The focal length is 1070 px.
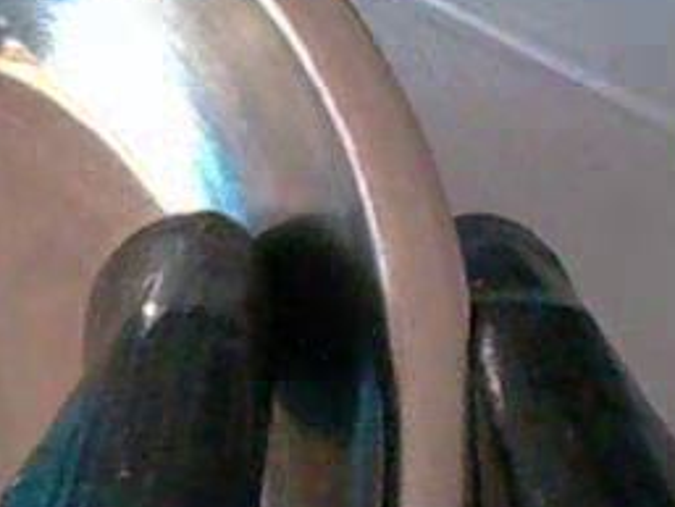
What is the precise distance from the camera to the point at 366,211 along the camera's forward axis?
80mm

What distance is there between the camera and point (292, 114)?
0.095 meters

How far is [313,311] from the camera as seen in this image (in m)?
0.093

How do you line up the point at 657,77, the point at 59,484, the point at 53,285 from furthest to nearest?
the point at 657,77 → the point at 53,285 → the point at 59,484

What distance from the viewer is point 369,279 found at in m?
0.080

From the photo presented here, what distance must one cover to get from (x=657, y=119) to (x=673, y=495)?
92 millimetres

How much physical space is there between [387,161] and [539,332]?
0.018 m

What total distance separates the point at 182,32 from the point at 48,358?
3.9 centimetres

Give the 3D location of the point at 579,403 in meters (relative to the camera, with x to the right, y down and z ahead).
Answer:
(0.015, 0.009, 0.069)

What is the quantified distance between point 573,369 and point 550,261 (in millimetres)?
17

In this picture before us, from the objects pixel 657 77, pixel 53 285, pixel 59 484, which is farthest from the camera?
pixel 657 77

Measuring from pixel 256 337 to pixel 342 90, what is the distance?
2.2 cm

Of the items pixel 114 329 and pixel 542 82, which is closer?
pixel 114 329

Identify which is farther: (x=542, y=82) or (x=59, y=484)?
(x=542, y=82)

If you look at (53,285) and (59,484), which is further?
(53,285)

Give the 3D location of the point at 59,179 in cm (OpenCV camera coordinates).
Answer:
(-3.3, -0.9, 12.4)

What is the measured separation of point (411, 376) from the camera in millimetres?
75

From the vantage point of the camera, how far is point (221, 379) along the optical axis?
7.1 centimetres

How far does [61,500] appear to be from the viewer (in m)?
0.063

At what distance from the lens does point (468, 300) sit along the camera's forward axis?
78 millimetres

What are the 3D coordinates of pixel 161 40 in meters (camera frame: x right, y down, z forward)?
(-0.019, -0.023, 0.112)

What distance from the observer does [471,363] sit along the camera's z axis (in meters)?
0.076
